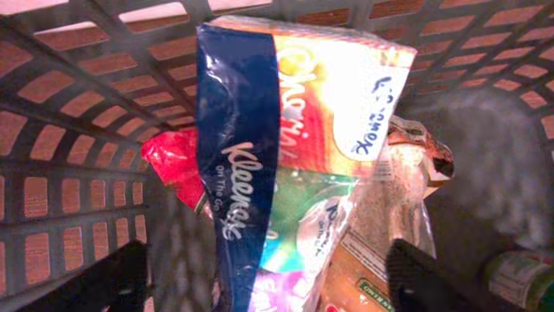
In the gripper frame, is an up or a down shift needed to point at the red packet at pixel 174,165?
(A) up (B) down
B
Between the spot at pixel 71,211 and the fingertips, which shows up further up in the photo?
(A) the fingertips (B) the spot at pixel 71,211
B
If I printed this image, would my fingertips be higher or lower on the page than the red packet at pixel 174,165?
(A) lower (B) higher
A
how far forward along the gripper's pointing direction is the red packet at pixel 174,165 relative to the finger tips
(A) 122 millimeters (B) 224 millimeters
A
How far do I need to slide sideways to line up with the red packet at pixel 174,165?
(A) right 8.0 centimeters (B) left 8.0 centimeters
B
